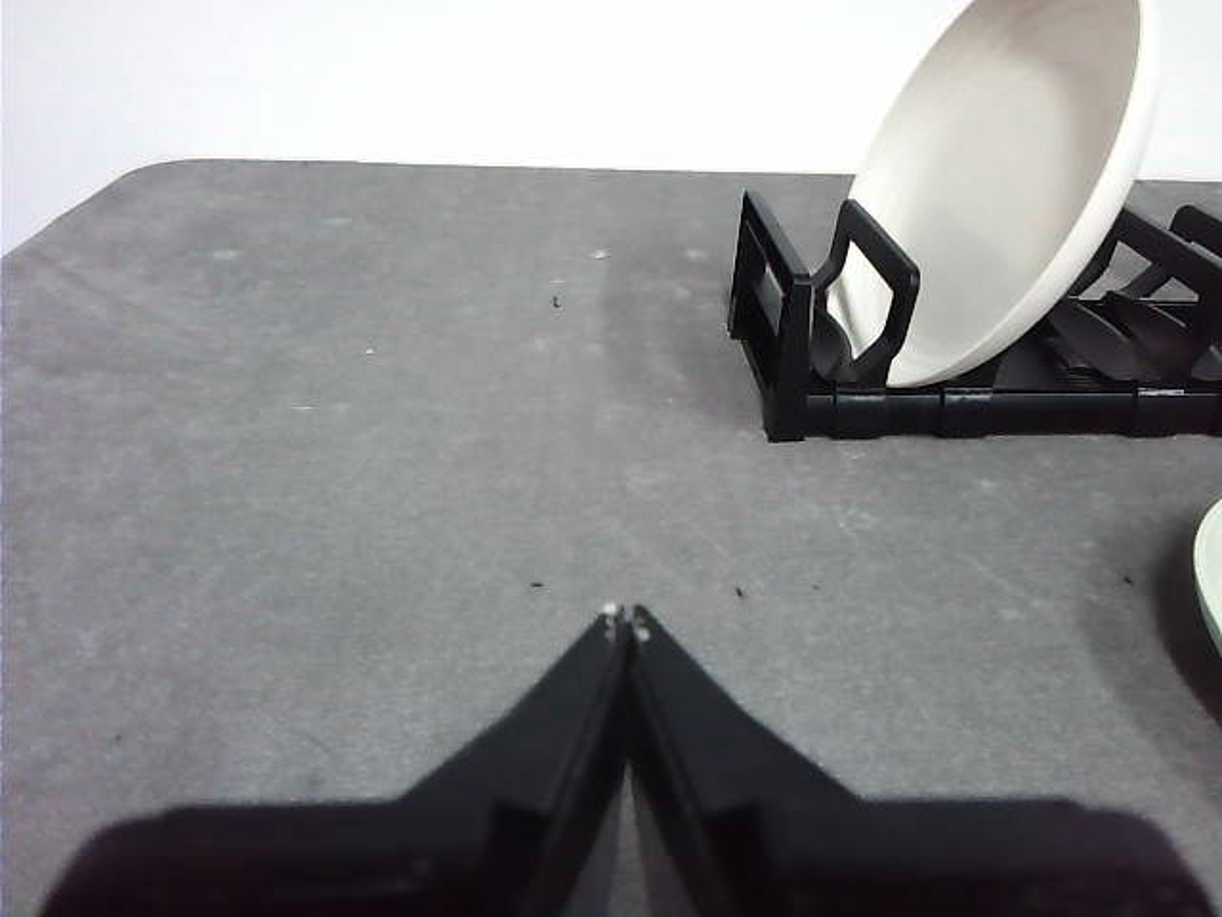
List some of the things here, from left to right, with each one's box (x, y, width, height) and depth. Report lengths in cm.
- black dish rack: [727, 191, 495, 250], 41.8 cm
- white plate: [829, 0, 328, 386], 41.2 cm

